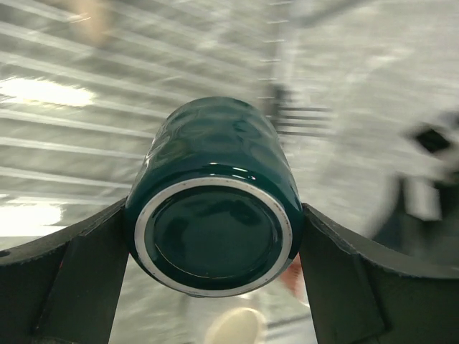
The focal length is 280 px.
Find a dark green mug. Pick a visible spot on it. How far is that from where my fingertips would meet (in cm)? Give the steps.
Where the fingertips would meet: pixel (217, 207), depth ≈ 14.9 cm
Dark green mug: pixel (216, 153), depth ≈ 11.0 cm
Ahead = object depth - fingertip depth = 11.0 - 14.9 = -3.9 cm
Right of the fingertips ≈ 0.1 cm
Down from the fingertips ≈ -2.6 cm
Straight-line distance = sqrt(ahead^2 + right^2 + down^2) = sqrt((-3.9)^2 + 0.1^2 + (-2.6)^2) = 4.7 cm
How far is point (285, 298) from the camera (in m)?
0.481
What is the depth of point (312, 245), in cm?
11.8
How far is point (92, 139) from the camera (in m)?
0.312
